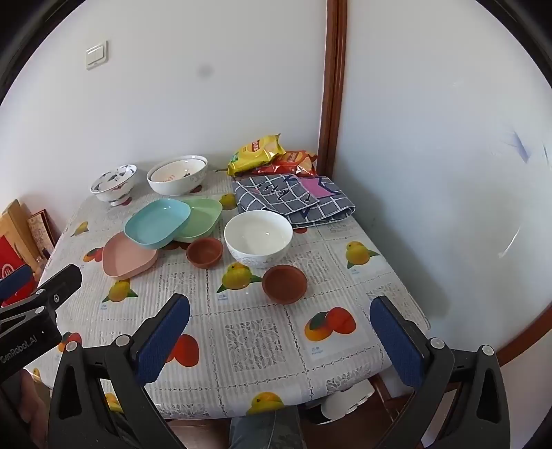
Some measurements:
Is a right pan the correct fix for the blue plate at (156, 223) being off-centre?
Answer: no
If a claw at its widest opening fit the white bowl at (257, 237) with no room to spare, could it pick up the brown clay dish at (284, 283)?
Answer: yes
